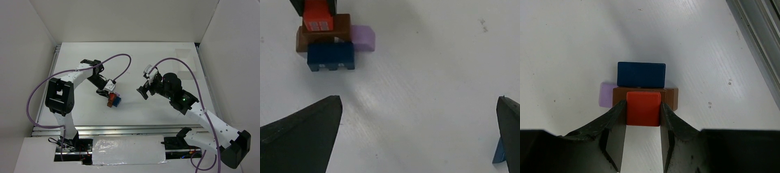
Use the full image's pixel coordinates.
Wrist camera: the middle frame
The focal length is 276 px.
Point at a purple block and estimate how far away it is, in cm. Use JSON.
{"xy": [364, 37], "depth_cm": 38.7}
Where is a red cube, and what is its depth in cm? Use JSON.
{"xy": [317, 14], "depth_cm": 32.1}
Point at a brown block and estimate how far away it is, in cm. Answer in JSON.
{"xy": [342, 26], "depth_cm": 35.4}
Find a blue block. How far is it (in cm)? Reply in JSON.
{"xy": [331, 56], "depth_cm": 36.5}
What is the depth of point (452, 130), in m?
0.389
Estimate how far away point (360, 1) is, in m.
0.433
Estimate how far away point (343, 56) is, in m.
0.367
